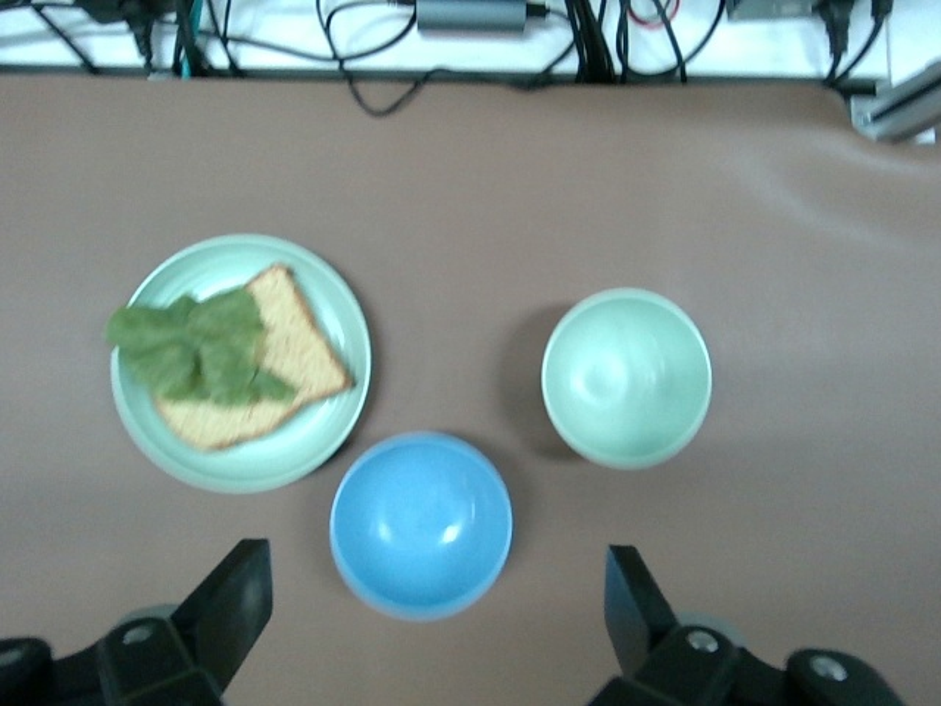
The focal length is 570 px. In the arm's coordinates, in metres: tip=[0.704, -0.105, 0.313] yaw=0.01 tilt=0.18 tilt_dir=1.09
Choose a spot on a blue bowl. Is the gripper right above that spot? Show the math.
Blue bowl: at (422, 514)
Going straight down, the gripper lands at: (432, 464)
Error right in the picture ≈ -0.008 m
Error up in the picture ≈ -0.043 m
Picture right, in the arm's axes = (cos(yaw), sin(yaw)) = (cos(0.01), sin(0.01)) = (1.000, 0.010)
Picture up, in the arm's axes = (-sin(yaw), cos(yaw)) = (-0.010, 1.000)
Move = error right * picture right + error up * picture up = -0.008 * (1.000, 0.010) + (-0.043) * (-0.010, 1.000) = (-0.008, -0.043) m
Goal = tip + move = (0.704, -0.105) + (-0.008, -0.043) = (0.696, -0.148) m
Length of the move = sqrt((-0.008)^2 + (-0.043)^2) = 0.044 m
Lined up (within 0.02 m)? 0.044 >= 0.02, so no
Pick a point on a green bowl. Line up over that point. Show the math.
Green bowl: at (625, 361)
Going straight down, the gripper lands at: (432, 464)
Error right in the picture ≈ 0.163 m
Error up in the picture ≈ 0.080 m
Picture right, in the arm's axes = (cos(yaw), sin(yaw)) = (cos(0.01), sin(0.01)) = (1.000, 0.010)
Picture up, in the arm's axes = (-sin(yaw), cos(yaw)) = (-0.010, 1.000)
Move = error right * picture right + error up * picture up = 0.163 * (1.000, 0.010) + 0.080 * (-0.010, 1.000) = (0.162, 0.082) m
Goal = tip + move = (0.704, -0.105) + (0.162, 0.082) = (0.866, -0.023) m
Length of the move = sqrt(0.162^2 + 0.082^2) = 0.182 m
Already lined up (within 0.02 m)? 0.182 >= 0.02, so no
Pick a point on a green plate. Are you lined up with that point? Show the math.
Green plate: at (221, 264)
Going straight down, the gripper lands at: (432, 464)
Error right in the picture ≈ -0.169 m
Error up in the picture ≈ 0.164 m
Picture right, in the arm's axes = (cos(yaw), sin(yaw)) = (cos(0.01), sin(0.01)) = (1.000, 0.010)
Picture up, in the arm's axes = (-sin(yaw), cos(yaw)) = (-0.010, 1.000)
Move = error right * picture right + error up * picture up = -0.169 * (1.000, 0.010) + 0.164 * (-0.010, 1.000) = (-0.171, 0.162) m
Goal = tip + move = (0.704, -0.105) + (-0.171, 0.162) = (0.533, 0.057) m
Length of the move = sqrt((-0.171)^2 + 0.162^2) = 0.236 m
Lined up (within 0.02 m)? 0.236 >= 0.02, so no
